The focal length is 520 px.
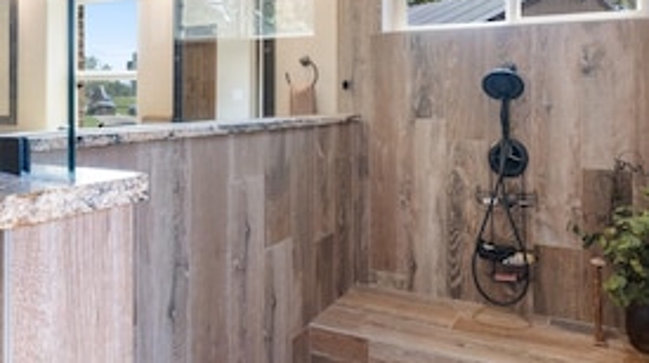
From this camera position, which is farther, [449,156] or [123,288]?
[449,156]

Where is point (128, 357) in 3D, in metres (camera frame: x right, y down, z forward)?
(-0.26, 0.22, 0.75)

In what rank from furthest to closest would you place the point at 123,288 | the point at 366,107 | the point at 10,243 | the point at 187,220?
the point at 366,107 > the point at 187,220 > the point at 123,288 > the point at 10,243

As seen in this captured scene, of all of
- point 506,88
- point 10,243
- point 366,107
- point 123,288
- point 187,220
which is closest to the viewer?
point 10,243

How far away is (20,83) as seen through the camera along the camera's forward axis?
168 centimetres

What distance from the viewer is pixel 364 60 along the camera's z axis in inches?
109

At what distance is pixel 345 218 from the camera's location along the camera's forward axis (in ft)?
9.07

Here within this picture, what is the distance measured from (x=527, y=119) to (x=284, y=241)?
1282 mm

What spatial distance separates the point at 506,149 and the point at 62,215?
7.14 feet

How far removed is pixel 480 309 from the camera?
2605mm

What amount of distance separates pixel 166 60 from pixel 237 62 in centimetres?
42

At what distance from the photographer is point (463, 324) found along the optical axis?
245cm

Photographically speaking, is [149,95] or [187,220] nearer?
[187,220]

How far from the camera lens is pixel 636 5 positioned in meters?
2.21

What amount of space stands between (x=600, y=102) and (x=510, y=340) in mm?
1114

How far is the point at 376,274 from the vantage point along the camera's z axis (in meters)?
2.89

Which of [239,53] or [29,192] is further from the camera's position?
[239,53]

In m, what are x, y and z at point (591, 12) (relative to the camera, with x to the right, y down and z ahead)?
(1.26, -0.80, 2.28)

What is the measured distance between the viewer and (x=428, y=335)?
7.66 ft

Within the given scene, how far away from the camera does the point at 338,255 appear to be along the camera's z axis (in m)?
2.70

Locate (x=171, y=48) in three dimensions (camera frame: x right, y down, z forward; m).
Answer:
(-0.88, -0.79, 2.92)

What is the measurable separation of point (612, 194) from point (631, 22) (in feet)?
2.54

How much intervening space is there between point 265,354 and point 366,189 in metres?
1.09
